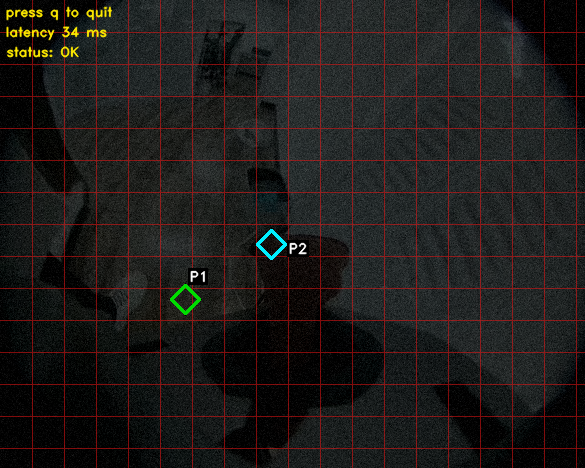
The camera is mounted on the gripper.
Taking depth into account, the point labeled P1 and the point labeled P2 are 55.5 cm apart.
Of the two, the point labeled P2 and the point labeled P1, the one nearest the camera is the point labeled P2.
